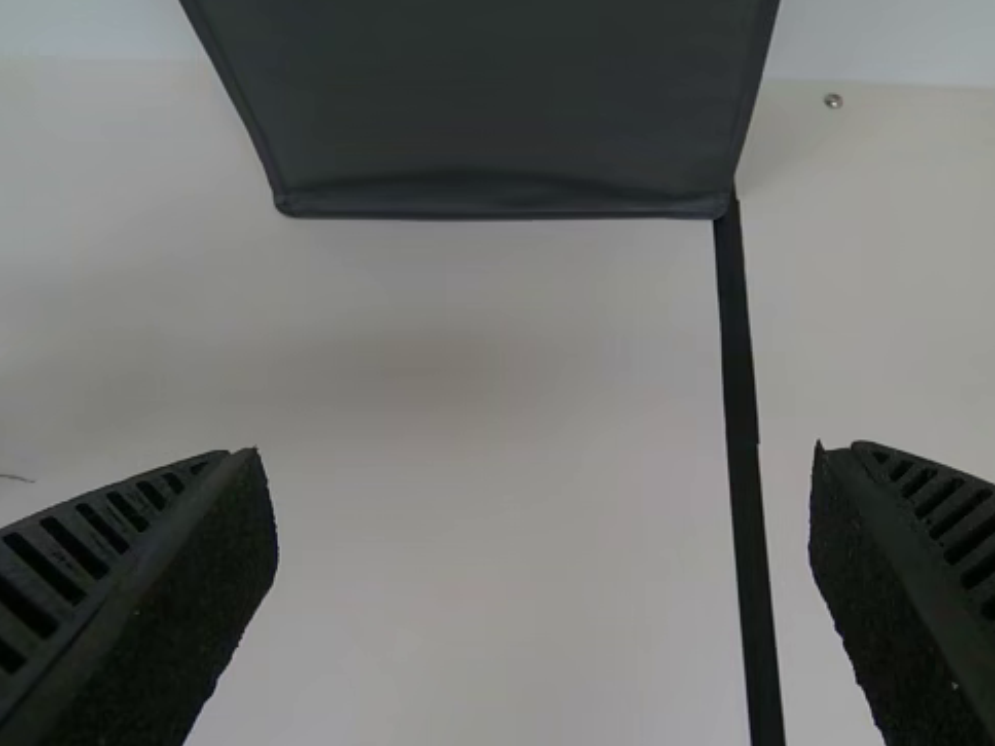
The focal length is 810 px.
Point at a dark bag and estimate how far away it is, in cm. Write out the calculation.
Location: (418, 68)
Edges: (218, 70), (759, 70)
Size in pixels = 759 - 218 = 541 px
Physical size: about 28.8 cm
Distance = focal length * physical size / size in pixels = 810 * 28.8 / 541 = 43.1 cm
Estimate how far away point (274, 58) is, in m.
0.415
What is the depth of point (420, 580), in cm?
43.0
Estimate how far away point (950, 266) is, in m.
0.533
